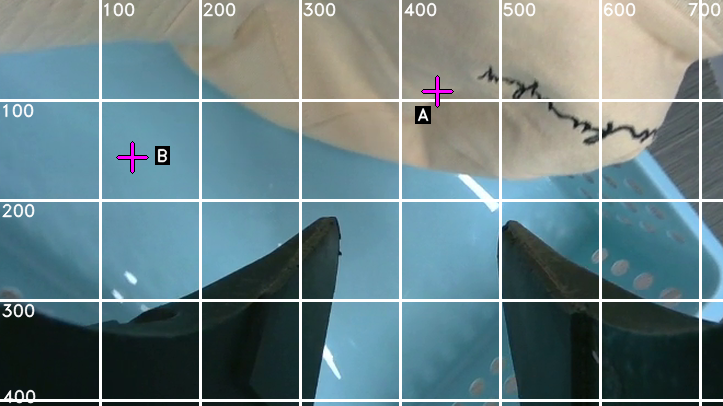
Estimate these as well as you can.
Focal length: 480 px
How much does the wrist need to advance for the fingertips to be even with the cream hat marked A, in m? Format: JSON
{"result_m": 0.060}

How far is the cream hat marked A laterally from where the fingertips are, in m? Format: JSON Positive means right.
{"right_m": 0.008}

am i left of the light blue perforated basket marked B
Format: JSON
{"result": false}

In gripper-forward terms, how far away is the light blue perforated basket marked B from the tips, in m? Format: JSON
{"result_m": 0.053}

